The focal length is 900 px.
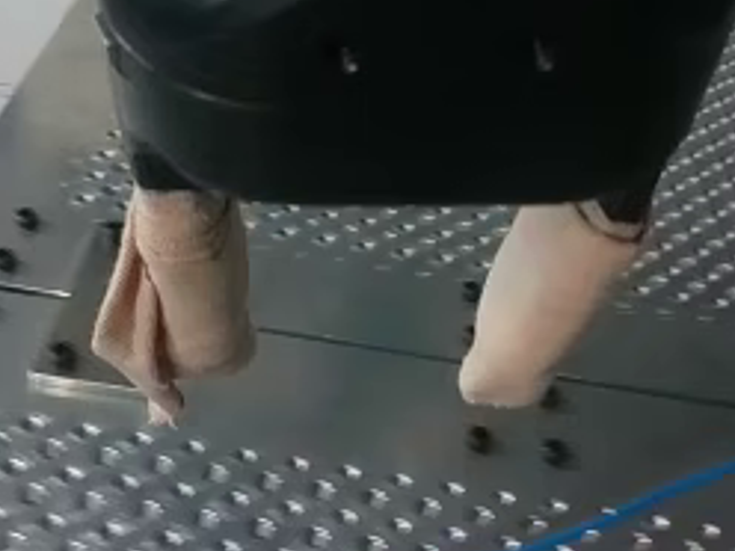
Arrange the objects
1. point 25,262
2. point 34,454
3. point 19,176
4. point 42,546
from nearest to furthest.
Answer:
point 42,546
point 34,454
point 25,262
point 19,176

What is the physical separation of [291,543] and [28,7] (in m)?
1.41

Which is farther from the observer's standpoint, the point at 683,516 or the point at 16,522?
the point at 683,516

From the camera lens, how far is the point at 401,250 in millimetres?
448

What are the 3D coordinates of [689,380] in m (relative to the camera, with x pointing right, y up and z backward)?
(0.144, -0.047, -0.414)

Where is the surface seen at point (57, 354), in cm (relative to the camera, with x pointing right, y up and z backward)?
(-12.2, -3.1, -34.9)

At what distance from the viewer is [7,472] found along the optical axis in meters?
0.31

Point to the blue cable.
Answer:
(609, 519)

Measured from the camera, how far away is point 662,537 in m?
0.34

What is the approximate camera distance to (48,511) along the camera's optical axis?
30.3 centimetres

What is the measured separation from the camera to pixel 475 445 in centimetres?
35.8

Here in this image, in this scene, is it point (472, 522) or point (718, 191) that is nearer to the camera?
point (472, 522)

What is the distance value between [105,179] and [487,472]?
238 mm

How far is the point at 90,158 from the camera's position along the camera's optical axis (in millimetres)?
458

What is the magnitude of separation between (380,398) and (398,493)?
47 millimetres

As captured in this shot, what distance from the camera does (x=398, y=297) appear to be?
1.381 feet

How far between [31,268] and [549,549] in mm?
245

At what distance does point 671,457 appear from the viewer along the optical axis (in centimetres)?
37.6
